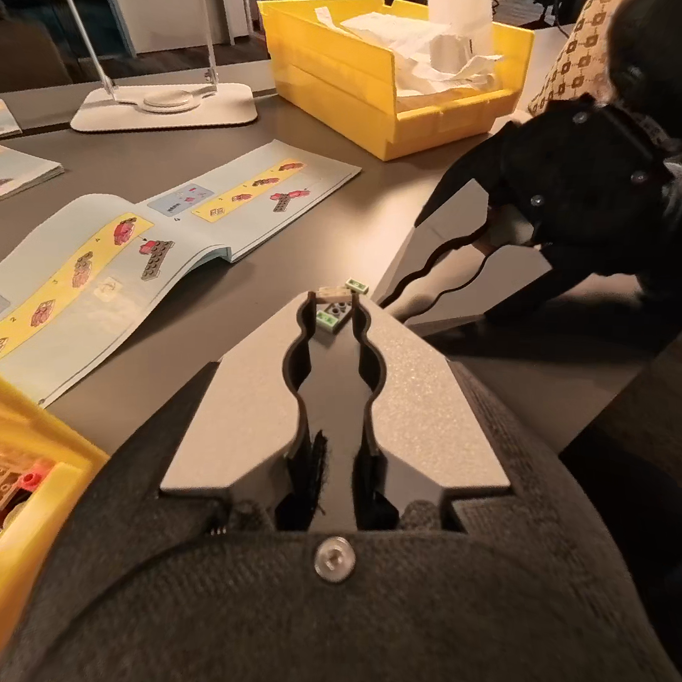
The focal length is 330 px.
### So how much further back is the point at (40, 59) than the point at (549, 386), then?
67.3 inches

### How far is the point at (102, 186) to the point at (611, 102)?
15.9 inches

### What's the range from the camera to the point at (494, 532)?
2.3 inches

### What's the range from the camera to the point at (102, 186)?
12.8 inches

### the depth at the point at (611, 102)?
6.2 inches

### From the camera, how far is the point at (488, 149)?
7.1 inches

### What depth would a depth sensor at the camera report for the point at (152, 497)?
2.5 inches

